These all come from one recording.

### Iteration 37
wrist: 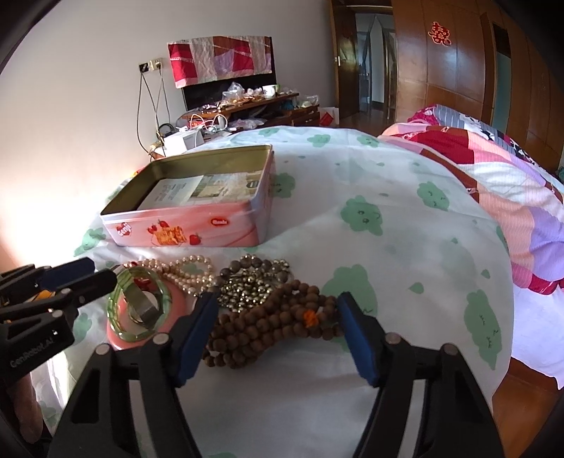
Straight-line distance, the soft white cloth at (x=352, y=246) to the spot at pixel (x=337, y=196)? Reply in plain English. Straight line: 0.081m.
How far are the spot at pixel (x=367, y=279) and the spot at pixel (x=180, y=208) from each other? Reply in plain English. Looks like 0.165m.
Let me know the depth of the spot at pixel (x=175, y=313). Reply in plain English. 0.142m from the camera.
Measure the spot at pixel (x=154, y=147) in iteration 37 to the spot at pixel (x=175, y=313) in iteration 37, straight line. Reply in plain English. approx 1.458m

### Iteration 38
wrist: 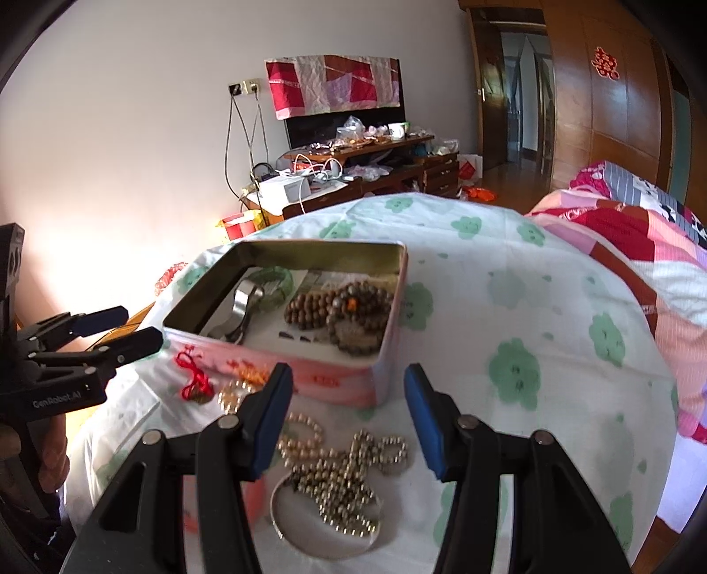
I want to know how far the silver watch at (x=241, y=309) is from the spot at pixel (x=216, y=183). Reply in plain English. They're about 1.304m apart.
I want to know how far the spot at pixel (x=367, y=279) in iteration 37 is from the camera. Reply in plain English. The spot at pixel (x=367, y=279) in iteration 37 sits about 0.154m away.
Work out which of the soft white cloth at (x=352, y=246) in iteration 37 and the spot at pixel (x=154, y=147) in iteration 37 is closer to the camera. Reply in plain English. Should be the soft white cloth at (x=352, y=246) in iteration 37.
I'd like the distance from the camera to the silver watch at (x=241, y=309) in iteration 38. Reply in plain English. The silver watch at (x=241, y=309) in iteration 38 sits about 0.237m away.
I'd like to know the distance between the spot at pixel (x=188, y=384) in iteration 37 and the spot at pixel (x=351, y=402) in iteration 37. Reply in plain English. Around 0.100m, point to point.
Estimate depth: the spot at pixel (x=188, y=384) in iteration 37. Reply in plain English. The spot at pixel (x=188, y=384) in iteration 37 sits about 0.108m away.
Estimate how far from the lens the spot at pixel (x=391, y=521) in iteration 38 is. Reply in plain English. Approximately 0.113m.
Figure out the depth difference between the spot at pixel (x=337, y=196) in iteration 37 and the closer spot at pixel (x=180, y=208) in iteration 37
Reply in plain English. Approximately 0.067m.
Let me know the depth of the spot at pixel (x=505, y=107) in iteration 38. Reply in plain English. The spot at pixel (x=505, y=107) in iteration 38 sits about 2.383m away.
